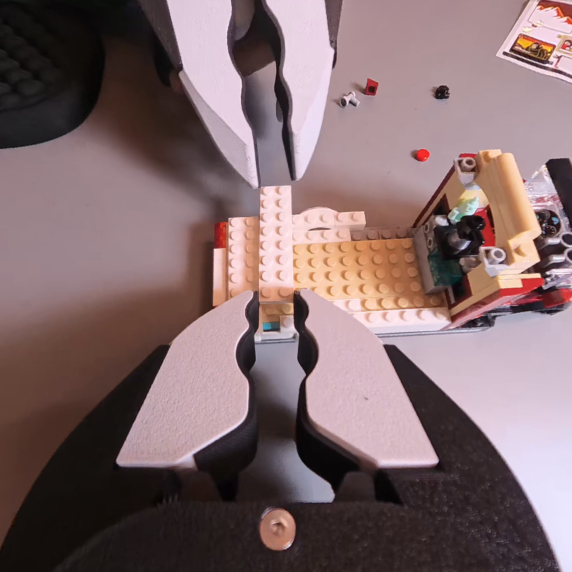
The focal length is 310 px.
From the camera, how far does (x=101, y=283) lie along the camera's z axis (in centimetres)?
17.6

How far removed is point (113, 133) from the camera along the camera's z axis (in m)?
0.221

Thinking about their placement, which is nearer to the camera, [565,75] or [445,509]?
[445,509]

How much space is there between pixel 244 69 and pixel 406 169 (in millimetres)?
119

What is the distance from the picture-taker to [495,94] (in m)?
0.236

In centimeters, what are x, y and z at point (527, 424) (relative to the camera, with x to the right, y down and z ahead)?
(11.7, 6.8, 14.7)

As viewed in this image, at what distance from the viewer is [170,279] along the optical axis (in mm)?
177

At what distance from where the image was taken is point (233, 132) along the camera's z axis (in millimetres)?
146

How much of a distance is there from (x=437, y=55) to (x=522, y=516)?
0.300 meters

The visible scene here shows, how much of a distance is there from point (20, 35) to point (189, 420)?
0.313 m

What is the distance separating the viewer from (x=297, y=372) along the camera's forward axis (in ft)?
0.513

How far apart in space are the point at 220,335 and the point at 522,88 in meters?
0.282

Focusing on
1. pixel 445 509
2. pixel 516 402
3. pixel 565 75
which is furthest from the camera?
pixel 565 75

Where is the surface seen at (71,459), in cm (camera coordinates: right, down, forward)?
(-4.5, 3.6, 5.9)

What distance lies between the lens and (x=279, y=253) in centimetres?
14.8

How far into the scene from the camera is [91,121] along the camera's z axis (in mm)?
226

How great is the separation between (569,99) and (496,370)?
0.209m

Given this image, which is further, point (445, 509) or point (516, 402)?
point (516, 402)

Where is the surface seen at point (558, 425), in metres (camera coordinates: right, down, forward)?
(0.132, 0.068, 0.147)

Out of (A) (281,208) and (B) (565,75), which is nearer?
(A) (281,208)

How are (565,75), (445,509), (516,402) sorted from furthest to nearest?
(565,75), (516,402), (445,509)

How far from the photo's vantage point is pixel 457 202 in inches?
5.53

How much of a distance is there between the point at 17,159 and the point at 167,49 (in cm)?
15.1
